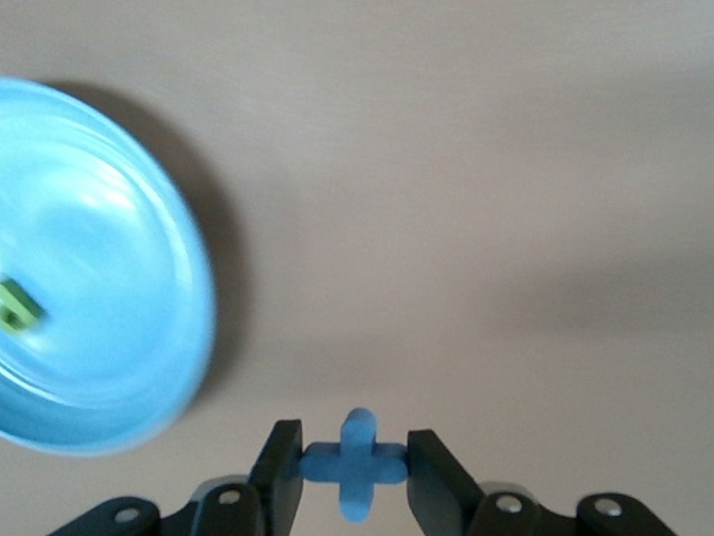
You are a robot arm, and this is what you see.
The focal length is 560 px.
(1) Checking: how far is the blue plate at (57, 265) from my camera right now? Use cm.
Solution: Roughly 31.6 cm.
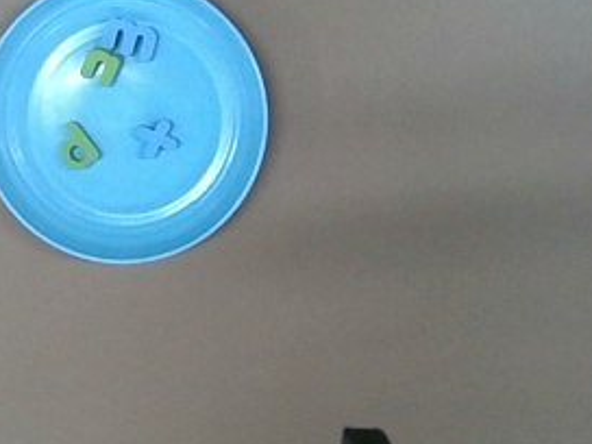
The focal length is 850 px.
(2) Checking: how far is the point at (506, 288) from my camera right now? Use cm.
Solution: Roughly 65.5 cm.
